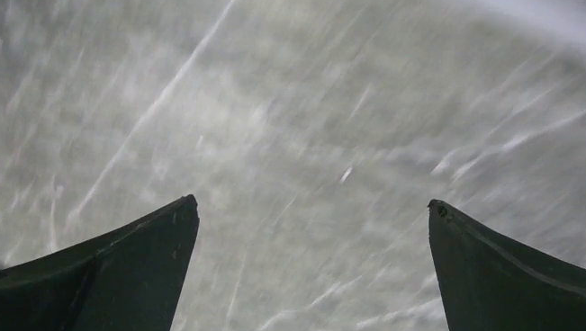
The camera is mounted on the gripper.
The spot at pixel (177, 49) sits 12.7 inches from the camera.
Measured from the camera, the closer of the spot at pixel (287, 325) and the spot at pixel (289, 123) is the spot at pixel (289, 123).
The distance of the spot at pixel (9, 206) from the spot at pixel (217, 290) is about 9.5 inches.
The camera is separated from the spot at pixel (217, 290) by 15.8 inches.
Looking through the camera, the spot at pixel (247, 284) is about 15.3 inches away.
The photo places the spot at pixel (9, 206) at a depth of 17.2 inches.
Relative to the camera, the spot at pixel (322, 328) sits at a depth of 15.1 inches.
